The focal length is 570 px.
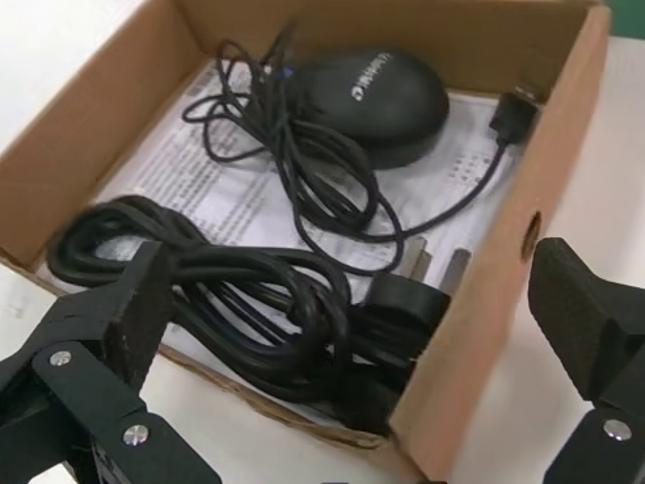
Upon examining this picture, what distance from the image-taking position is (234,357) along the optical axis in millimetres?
200

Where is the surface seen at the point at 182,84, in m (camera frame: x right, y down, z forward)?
(-0.085, -0.096, 0.344)

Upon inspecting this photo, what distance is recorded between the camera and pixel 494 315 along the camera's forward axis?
0.181 metres

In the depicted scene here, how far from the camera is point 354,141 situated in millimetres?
236

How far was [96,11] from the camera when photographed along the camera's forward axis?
1.439ft

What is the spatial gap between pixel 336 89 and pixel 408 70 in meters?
0.032

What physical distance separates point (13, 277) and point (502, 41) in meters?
0.269

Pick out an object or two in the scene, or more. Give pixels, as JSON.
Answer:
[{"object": "coiled cable", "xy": [234, 299]}]

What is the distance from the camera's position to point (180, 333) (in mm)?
242

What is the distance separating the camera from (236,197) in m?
0.277

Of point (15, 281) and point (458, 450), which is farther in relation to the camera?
point (15, 281)

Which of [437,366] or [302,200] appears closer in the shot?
[437,366]

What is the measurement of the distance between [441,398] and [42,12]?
47.1 cm

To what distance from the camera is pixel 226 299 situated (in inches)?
8.62

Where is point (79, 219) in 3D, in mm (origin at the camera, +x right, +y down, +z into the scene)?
(-118, -11, 276)

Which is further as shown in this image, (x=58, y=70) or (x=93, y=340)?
(x=58, y=70)

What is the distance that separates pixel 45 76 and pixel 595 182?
0.372 m

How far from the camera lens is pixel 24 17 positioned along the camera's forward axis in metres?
0.472
